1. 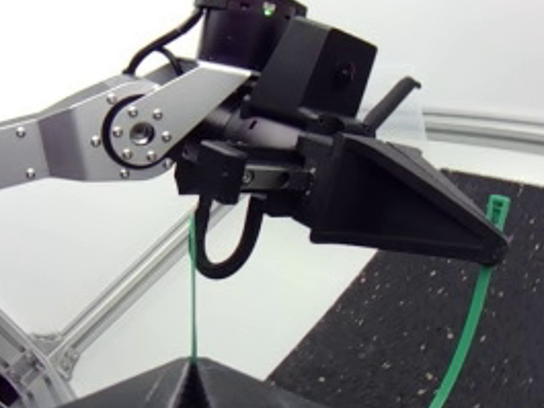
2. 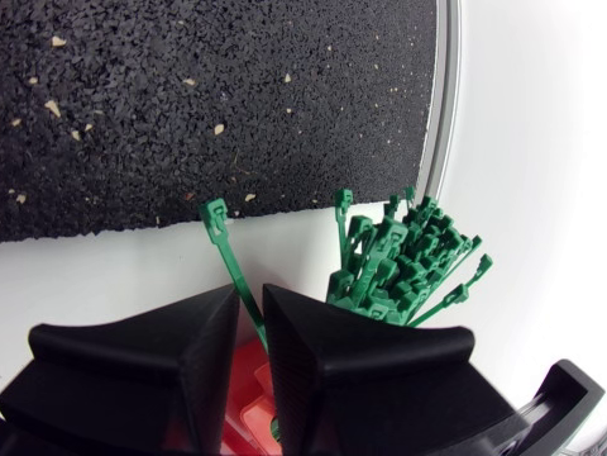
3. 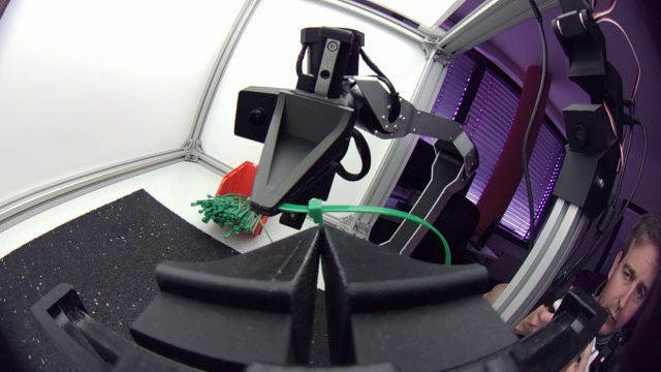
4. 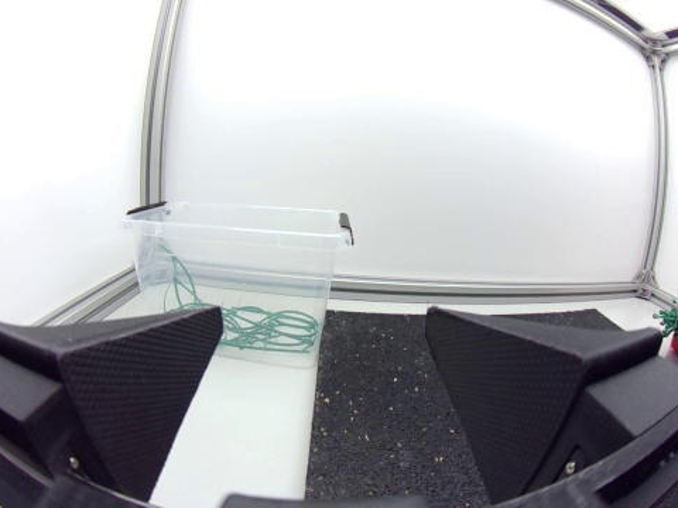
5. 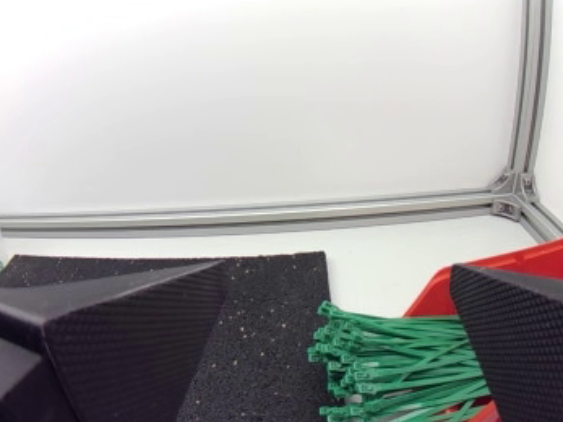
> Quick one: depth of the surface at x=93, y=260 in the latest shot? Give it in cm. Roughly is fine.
57
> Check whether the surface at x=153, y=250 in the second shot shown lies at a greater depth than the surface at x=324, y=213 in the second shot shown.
No
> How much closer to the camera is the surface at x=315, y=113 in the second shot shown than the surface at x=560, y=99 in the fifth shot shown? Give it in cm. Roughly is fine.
29
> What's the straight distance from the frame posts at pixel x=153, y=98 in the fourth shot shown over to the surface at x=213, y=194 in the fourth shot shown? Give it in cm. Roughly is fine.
24
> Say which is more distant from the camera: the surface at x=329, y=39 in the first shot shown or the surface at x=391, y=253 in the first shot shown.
surface at x=391, y=253 in the first shot shown
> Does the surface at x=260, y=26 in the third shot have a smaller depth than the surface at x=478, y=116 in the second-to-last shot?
No
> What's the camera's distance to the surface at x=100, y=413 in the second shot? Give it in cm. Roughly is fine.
3
